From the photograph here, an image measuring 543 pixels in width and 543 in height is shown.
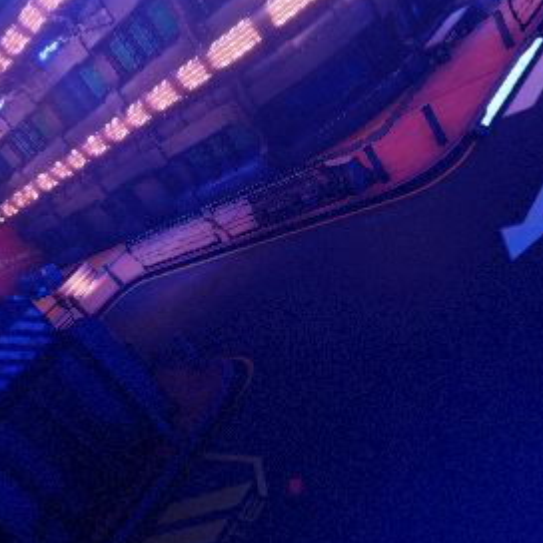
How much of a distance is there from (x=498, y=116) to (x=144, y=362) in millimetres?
10254

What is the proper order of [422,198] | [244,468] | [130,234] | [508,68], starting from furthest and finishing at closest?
[130,234], [508,68], [422,198], [244,468]

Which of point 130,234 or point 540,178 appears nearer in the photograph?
point 540,178

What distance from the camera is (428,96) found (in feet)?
67.5

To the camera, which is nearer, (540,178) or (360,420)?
(360,420)

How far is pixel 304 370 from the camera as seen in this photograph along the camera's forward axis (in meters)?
11.9

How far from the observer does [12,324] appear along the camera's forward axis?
38.9 ft

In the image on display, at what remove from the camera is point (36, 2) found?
2387 cm

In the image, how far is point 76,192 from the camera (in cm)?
3173

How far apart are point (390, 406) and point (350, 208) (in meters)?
8.42

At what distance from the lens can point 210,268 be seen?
20544mm

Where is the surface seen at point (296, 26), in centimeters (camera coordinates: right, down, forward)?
(65, -718, 2148)

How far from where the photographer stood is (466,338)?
9.94 meters

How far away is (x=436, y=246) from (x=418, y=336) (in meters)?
2.79

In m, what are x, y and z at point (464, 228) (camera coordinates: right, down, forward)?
(3.63, -0.67, 12.90)

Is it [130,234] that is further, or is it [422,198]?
[130,234]

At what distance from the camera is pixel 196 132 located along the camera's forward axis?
24.7 metres

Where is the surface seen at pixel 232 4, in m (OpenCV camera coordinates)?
(-1.28, -7.70, 21.00)

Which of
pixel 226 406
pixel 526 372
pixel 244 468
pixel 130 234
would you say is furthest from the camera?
pixel 130 234

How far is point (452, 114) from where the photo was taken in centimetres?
1800

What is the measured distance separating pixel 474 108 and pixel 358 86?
5.88m

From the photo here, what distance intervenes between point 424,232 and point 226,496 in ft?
22.7

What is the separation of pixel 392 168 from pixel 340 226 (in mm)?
2047
